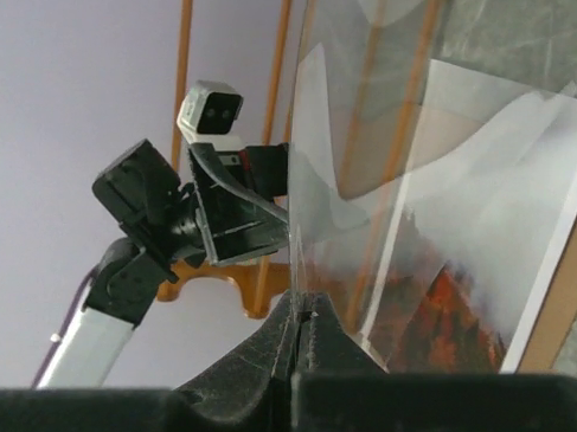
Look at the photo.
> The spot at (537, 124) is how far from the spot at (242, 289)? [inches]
Best guess: 20.5in.
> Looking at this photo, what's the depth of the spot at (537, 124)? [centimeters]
Somewhere near 43.2cm.
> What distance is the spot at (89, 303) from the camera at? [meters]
The spot at (89, 303) sits about 0.504m away.
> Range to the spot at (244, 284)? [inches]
The camera is 32.2in from the spot at (244, 284).
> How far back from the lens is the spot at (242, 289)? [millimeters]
The spot at (242, 289) sits about 819mm away.
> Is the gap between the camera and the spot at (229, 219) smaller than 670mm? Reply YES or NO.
YES
